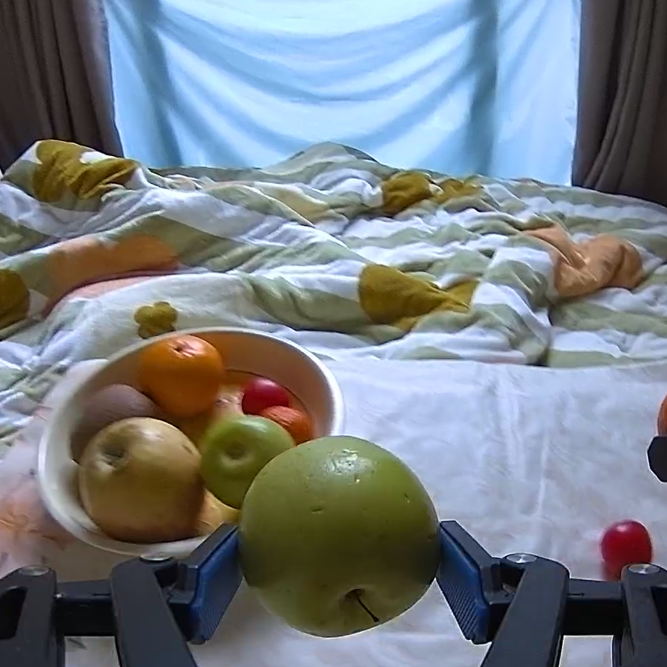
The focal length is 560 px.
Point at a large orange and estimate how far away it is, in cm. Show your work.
Position in the image: (182, 373)
Endpoints: (138, 375), (224, 375)
Apparent size = 224 - 138 = 86 px
True size ≈ 5.8 cm
Depth = focal length · true size / apparent size = 560 · 5.8 / 86 = 37.8 cm
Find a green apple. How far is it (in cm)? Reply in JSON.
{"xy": [337, 521], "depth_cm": 12.0}
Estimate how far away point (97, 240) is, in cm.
86.3
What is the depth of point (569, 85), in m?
1.229
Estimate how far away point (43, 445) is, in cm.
31.8
